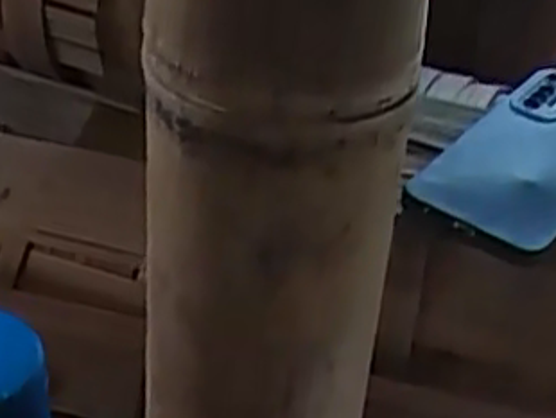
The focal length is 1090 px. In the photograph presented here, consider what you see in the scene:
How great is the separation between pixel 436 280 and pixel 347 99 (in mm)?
225

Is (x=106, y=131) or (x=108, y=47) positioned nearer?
(x=108, y=47)

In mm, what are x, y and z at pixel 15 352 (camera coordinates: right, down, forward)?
(-98, 53, 405)

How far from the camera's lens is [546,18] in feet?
2.823

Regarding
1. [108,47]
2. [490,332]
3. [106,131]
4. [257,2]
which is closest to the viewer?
[257,2]

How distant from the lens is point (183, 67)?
1.005 ft

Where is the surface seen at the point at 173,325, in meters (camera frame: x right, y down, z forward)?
(-0.036, 0.040, 0.375)

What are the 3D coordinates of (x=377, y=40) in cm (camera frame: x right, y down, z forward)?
(2.6, -4.4, 28.6)

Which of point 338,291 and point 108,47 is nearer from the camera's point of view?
point 338,291

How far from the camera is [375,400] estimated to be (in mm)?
495

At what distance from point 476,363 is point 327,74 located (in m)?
0.249

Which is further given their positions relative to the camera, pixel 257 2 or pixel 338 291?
pixel 338 291

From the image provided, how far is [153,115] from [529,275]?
24.5 centimetres

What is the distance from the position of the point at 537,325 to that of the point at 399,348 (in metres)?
0.064

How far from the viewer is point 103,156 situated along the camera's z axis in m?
0.568

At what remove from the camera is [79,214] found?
553 mm

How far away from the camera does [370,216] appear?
323 mm

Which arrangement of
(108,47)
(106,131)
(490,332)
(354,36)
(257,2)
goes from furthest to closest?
(106,131)
(490,332)
(108,47)
(354,36)
(257,2)

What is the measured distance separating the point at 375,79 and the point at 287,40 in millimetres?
36

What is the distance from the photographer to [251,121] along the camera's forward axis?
0.298m

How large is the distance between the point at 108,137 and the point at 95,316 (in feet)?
0.319

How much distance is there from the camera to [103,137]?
0.566m

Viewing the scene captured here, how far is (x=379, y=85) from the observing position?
308 millimetres
